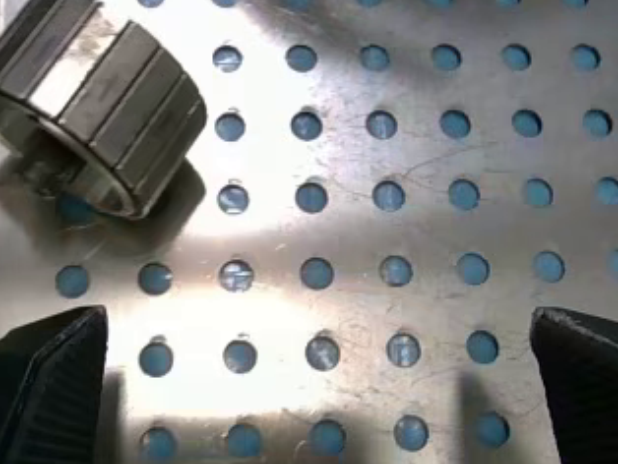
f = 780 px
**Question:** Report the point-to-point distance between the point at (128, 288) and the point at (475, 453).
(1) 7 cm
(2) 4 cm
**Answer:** (1)

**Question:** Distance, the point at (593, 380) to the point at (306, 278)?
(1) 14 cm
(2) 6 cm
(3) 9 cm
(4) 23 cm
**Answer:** (2)

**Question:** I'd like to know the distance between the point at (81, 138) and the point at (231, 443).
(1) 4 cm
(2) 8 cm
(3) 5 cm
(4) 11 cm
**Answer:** (3)

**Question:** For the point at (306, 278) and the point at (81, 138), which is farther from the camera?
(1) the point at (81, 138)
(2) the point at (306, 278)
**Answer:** (2)

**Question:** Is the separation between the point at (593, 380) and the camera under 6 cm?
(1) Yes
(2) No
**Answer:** (2)

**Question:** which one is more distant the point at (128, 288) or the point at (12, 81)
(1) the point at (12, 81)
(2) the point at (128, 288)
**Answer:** (2)

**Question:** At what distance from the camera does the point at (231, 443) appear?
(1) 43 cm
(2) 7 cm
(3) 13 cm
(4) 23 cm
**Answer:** (3)

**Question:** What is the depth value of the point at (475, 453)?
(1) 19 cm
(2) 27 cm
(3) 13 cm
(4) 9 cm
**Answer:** (3)

